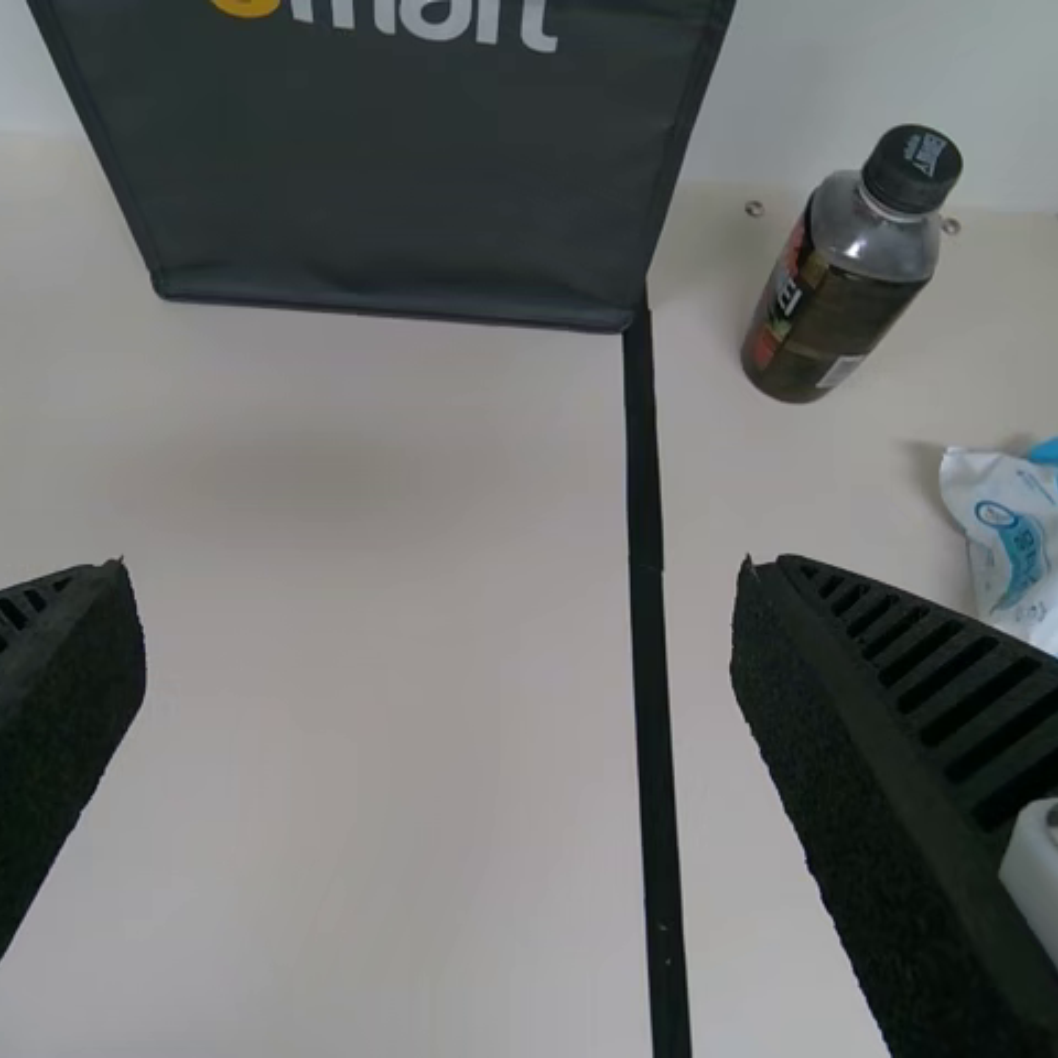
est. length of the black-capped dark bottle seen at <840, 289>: 0.165m
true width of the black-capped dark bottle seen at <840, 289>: 0.069m
